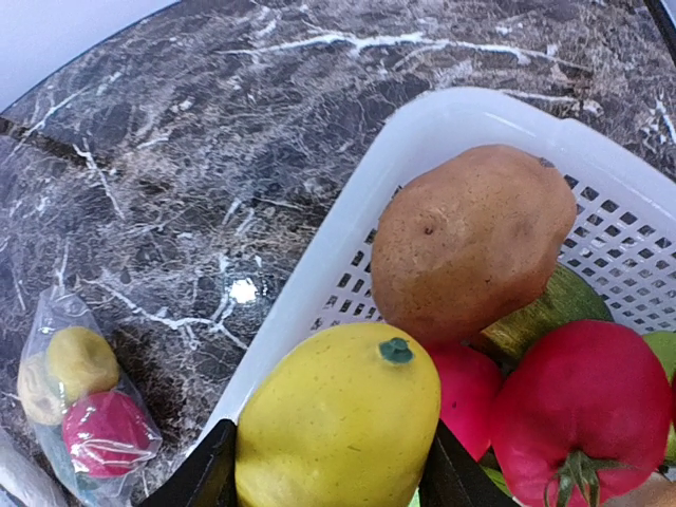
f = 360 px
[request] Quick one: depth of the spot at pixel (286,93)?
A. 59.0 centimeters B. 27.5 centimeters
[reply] B
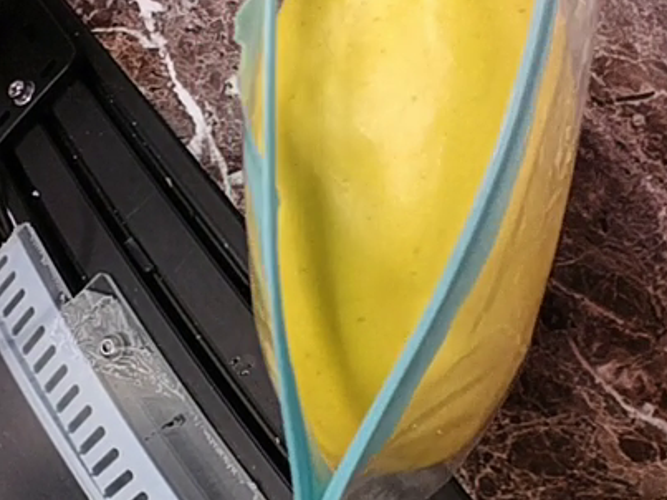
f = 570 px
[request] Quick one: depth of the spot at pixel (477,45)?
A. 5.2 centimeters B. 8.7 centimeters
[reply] B
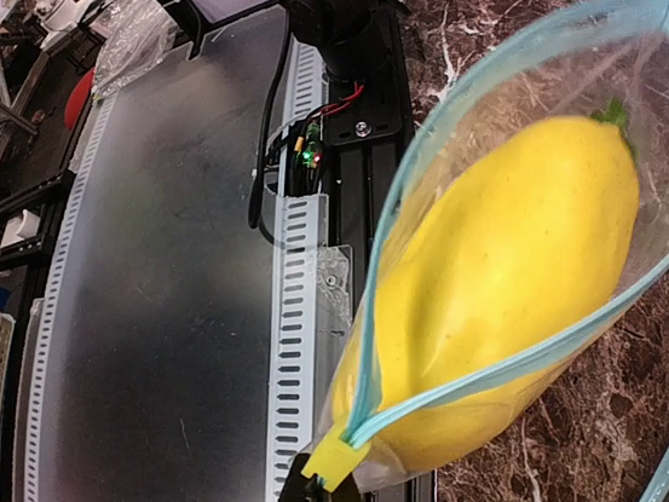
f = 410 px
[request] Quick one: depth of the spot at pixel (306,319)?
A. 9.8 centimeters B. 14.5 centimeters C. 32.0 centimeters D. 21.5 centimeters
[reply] C
